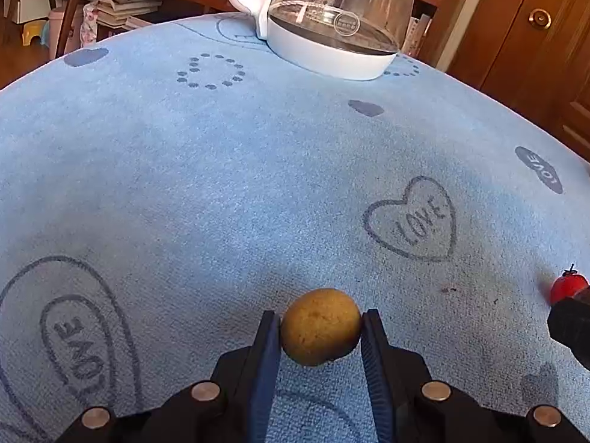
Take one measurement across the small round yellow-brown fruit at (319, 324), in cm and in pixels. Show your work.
Actual size ~ 2.3 cm
Edges: (309, 292), (331, 360)
Apparent size = sqrt((331 - 309)**2 + (360 - 292)**2) = 71 px
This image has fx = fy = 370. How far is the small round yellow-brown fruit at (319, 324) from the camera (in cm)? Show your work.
Distance = focal length * actual size / apparent size = 370 * 2.3 / 71 = 12.0 cm
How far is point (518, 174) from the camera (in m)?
0.317
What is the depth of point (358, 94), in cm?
31.5
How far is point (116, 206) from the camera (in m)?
0.155
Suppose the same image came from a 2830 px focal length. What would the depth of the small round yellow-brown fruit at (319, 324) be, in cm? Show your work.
Distance = focal length * actual size / apparent size = 2830 * 2.3 / 71 = 91.7 cm
